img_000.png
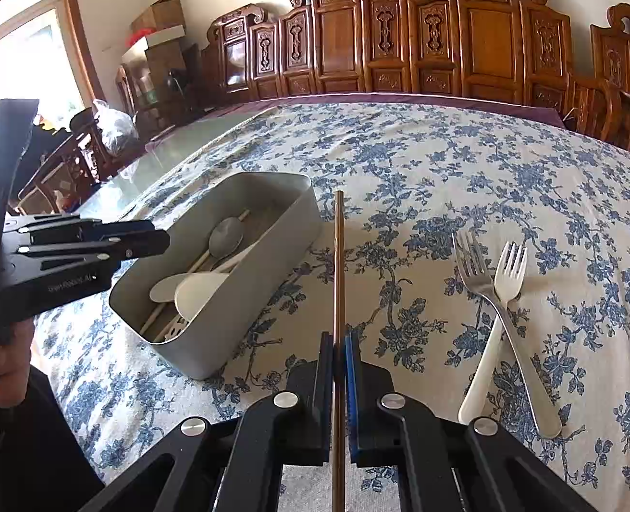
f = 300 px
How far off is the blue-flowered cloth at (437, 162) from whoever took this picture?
369 mm.
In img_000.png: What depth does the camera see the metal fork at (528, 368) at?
149 mm.
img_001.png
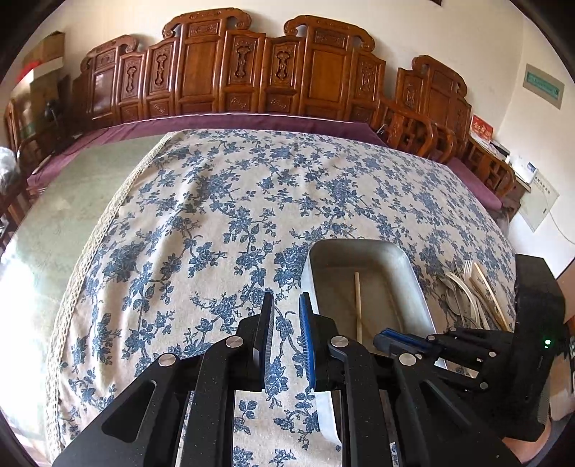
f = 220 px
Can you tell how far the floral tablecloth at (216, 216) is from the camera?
317 mm.
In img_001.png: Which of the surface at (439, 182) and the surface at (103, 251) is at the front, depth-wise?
The surface at (103, 251).
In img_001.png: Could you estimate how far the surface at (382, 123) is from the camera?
1023 mm.
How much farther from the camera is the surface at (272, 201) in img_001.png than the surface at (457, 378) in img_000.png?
189 mm.
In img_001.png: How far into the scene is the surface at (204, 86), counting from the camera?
933 mm.
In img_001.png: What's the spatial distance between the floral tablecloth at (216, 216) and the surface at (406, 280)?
275 mm.
